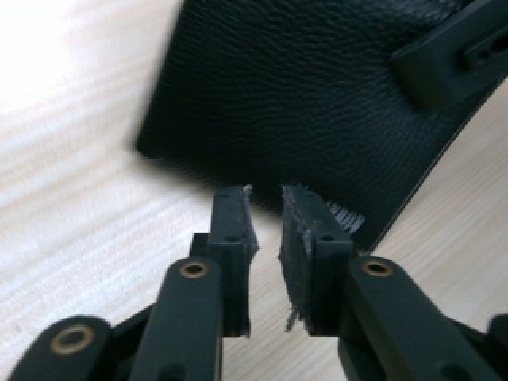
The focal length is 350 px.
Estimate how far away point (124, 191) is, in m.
0.154
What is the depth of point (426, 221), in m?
0.174
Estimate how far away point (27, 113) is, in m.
0.161
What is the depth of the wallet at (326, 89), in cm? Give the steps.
Physical size ≈ 11.7 cm
Edge pixels: (176, 25), (449, 142)
Apparent size = sqrt((449 - 176)^2 + (142 - 25)^2) = 297 px
Depth = focal length * physical size / apparent size = 350 * 11.7 / 297 = 13.8 cm
